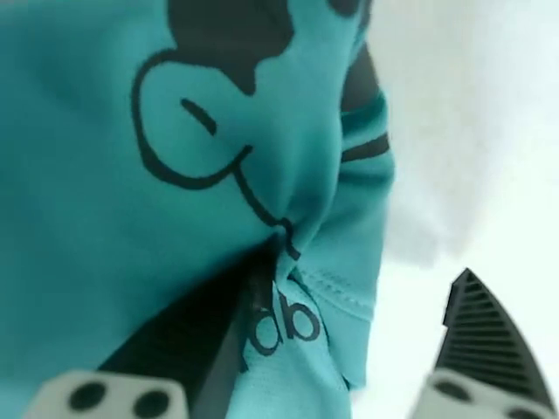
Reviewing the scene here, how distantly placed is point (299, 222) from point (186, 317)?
4.0 centimetres

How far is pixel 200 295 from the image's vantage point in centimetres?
10.9

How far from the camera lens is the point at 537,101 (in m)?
0.105

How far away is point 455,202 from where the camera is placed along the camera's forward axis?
11.7 cm

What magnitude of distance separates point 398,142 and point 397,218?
0.023 metres

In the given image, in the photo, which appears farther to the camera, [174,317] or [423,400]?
[174,317]

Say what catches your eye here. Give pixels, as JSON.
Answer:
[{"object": "teal shirt", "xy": [88, 253]}]

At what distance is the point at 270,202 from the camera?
0.113m

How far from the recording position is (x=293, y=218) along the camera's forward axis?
115mm

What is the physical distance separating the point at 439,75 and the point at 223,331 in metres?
0.085

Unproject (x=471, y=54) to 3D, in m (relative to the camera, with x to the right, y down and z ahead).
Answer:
(0.046, -0.039, 0.100)

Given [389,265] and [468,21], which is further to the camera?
[389,265]

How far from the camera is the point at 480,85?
0.103m

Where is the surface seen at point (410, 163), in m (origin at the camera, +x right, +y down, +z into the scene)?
(0.035, -0.013, 0.112)

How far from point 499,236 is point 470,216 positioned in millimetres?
12

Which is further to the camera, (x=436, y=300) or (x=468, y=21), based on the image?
(x=436, y=300)

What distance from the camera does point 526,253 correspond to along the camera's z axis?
125 mm

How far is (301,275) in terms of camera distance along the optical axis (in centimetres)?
12.3
